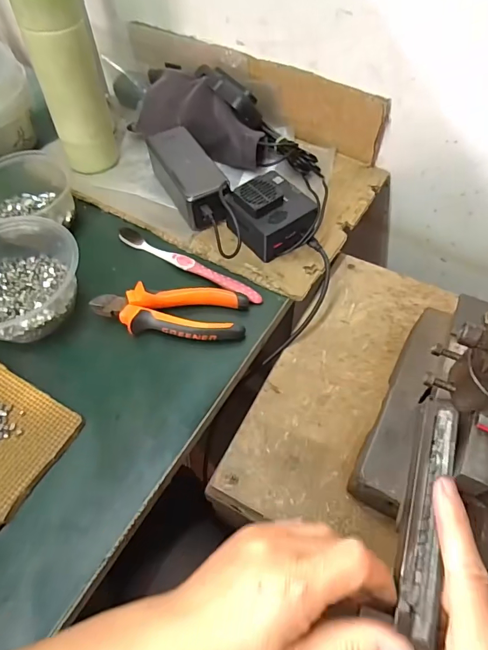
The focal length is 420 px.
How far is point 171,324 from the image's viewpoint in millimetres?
409

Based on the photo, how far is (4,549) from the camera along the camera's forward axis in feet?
1.064

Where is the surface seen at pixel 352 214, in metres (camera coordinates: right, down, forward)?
(0.127, -0.130, 0.497)

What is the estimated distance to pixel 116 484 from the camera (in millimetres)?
349

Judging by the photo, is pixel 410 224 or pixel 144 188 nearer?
pixel 144 188

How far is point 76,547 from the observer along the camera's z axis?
326 mm

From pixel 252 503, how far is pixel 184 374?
12.9 cm

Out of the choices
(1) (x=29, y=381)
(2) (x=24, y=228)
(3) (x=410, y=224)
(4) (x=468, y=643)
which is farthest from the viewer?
(3) (x=410, y=224)

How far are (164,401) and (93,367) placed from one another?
81 millimetres

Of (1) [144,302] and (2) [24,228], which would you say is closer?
(1) [144,302]

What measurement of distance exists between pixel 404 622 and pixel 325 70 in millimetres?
527

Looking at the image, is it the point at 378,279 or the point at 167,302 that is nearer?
the point at 167,302

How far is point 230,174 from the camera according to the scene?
0.535m

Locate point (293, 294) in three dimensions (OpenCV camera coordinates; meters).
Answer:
(0.051, -0.032, 0.439)

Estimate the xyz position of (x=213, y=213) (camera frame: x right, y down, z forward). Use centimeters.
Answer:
(-3.3, -12.1, 45.8)

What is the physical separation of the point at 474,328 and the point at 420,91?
32.8 centimetres

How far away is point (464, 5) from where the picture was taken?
1.273 ft

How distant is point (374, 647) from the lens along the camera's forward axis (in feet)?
0.676

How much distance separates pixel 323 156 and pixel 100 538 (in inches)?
19.59

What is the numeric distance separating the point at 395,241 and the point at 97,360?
44.9 cm

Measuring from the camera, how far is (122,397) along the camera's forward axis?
39.0 cm

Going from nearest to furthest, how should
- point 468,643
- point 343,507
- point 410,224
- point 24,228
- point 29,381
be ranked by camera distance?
point 468,643 < point 343,507 < point 29,381 < point 24,228 < point 410,224

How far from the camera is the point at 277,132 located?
1.843ft
